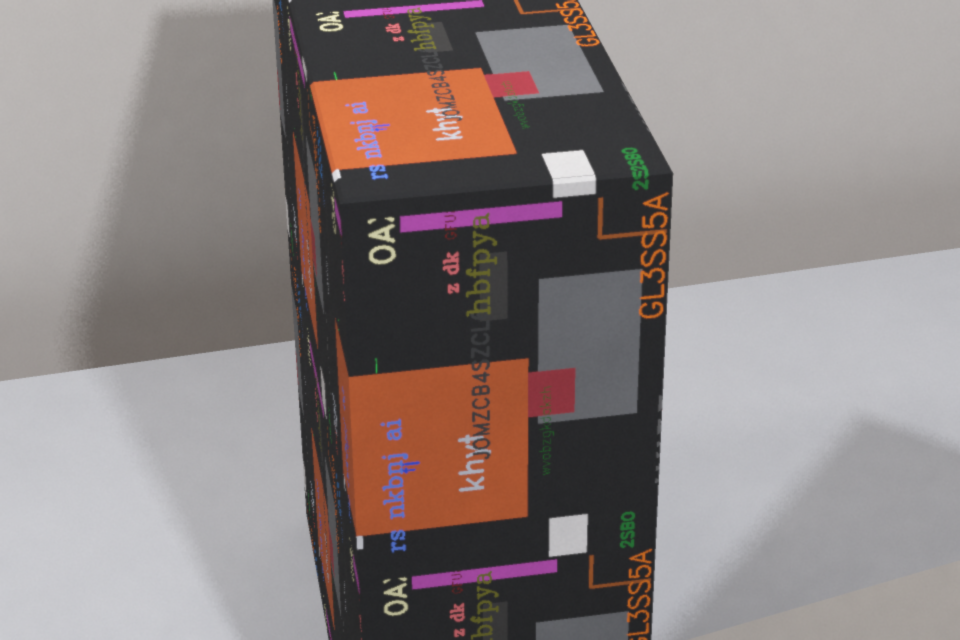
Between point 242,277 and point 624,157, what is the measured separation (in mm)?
363

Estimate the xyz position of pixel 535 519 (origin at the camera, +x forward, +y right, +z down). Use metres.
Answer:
(0.460, 0.012, 0.044)

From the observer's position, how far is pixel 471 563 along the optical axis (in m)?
0.463

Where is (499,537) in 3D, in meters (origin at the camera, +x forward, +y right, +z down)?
(0.460, 0.004, 0.048)

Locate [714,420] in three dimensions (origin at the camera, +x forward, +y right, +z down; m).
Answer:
(0.694, 0.079, 0.034)

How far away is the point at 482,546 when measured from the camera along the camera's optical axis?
1.512 ft

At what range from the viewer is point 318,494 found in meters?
0.576

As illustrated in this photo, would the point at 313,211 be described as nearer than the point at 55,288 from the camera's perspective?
Yes

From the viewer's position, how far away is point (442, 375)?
435 millimetres

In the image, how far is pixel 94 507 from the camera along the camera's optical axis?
656 millimetres

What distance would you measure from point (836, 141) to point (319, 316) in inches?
13.96

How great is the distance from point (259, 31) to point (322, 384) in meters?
0.237

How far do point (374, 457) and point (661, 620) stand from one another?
19.0 centimetres

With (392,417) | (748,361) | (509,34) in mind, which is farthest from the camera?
(748,361)

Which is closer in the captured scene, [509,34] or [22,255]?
[509,34]

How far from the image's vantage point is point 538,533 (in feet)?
1.515

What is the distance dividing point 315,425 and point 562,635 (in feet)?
0.363

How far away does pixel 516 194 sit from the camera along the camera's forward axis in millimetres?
415

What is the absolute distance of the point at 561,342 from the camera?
1.430 feet

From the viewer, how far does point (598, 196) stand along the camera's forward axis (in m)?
0.419

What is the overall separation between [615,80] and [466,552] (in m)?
0.110

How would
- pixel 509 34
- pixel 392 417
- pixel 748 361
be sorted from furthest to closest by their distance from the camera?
pixel 748 361
pixel 509 34
pixel 392 417
